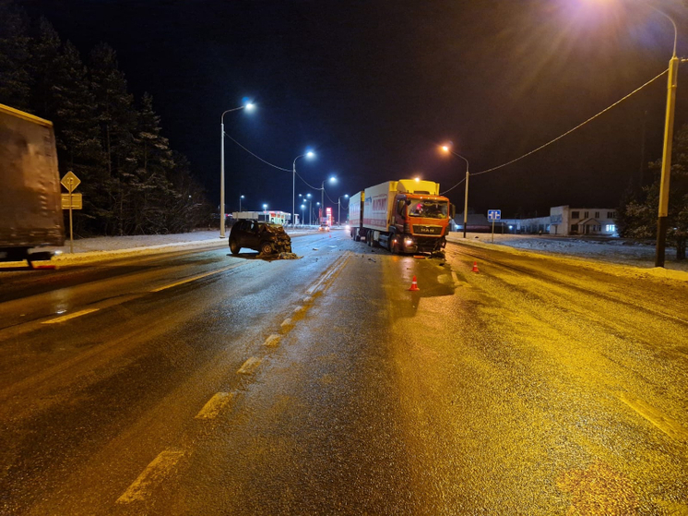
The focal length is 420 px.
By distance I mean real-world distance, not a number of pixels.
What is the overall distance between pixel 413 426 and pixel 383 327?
3.34m

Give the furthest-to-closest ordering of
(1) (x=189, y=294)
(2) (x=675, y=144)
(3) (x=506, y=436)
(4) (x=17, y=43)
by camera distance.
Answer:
(4) (x=17, y=43) > (2) (x=675, y=144) > (1) (x=189, y=294) > (3) (x=506, y=436)

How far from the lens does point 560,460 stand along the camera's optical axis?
300 cm

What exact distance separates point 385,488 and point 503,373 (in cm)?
264

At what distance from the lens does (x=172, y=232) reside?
45.1m

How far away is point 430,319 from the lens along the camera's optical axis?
24.1 ft

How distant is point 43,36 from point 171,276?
101 ft

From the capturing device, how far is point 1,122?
316 inches

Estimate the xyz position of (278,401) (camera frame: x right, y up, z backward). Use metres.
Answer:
(-0.60, -1.33, -3.87)

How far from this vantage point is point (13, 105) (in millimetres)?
26766

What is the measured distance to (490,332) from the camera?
6.54 m

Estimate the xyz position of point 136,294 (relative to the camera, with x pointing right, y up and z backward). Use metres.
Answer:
(-4.63, -0.80, -9.28)

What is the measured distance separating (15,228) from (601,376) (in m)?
10.4

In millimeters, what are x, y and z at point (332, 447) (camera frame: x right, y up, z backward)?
(-86, -1403, -3092)

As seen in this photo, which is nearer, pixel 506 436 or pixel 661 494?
pixel 661 494

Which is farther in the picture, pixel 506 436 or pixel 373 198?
pixel 373 198

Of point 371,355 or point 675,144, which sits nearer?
point 371,355

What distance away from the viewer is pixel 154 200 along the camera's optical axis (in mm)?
39781

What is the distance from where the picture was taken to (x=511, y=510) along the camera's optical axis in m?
2.45

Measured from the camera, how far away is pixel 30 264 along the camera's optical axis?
9.09m

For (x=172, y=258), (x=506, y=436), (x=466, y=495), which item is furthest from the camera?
(x=172, y=258)

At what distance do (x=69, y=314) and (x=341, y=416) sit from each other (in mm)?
5973

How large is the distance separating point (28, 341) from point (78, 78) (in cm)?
3335
